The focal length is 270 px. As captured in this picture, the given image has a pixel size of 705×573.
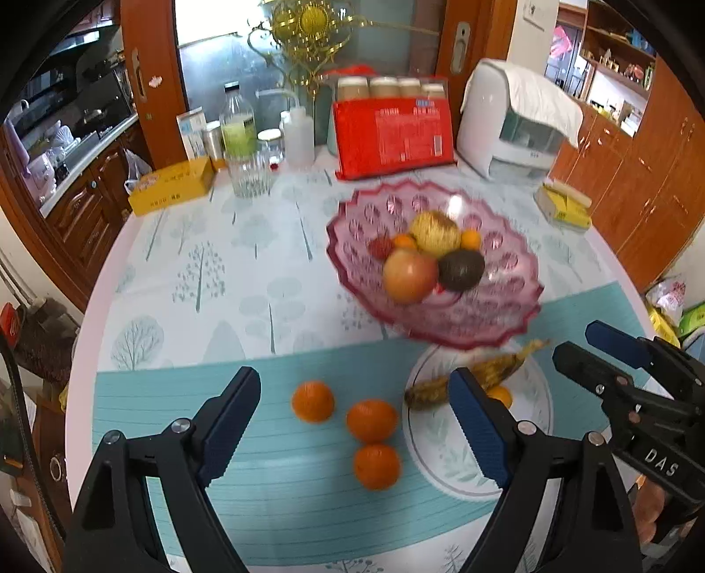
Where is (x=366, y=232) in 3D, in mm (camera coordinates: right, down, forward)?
(21, -88, 354)

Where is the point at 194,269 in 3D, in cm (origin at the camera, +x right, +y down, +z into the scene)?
(-22.9, -4.3, 35.0)

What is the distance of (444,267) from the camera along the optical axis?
31.9cm

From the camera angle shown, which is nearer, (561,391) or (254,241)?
(561,391)

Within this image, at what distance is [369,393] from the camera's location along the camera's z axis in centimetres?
27.0

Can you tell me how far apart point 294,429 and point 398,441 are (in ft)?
0.342

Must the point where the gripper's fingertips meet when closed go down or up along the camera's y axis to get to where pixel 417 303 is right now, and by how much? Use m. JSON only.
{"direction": "up", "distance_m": 0.030}

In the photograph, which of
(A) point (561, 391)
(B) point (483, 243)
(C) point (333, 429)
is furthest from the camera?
(B) point (483, 243)

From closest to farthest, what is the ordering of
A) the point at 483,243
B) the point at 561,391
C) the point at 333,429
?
the point at 333,429 → the point at 561,391 → the point at 483,243

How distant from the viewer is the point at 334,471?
22.2 centimetres

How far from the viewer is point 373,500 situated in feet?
0.675

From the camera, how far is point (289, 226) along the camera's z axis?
1.335 feet

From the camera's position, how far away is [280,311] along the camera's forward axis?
320 mm

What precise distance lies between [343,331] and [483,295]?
190mm

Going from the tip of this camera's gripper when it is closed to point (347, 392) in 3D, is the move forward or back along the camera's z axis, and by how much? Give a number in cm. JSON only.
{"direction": "forward", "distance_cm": 13.9}

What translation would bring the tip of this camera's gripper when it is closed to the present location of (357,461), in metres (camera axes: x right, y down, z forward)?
(0.006, 0.104, 0.071)

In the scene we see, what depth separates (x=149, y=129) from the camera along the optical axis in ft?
1.402

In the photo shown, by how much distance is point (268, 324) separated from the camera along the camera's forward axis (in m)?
0.308

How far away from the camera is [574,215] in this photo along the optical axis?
437 millimetres

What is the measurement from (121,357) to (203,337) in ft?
0.458

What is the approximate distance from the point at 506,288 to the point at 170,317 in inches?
17.58

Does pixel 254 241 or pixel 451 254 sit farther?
pixel 254 241

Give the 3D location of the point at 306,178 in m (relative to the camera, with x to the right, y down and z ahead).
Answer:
(-0.087, -0.235, 0.490)

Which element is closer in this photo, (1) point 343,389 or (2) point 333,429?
(2) point 333,429

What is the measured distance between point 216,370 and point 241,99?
49.8 centimetres

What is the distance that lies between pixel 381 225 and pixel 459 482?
33.8 centimetres

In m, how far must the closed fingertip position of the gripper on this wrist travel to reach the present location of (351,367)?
0.159
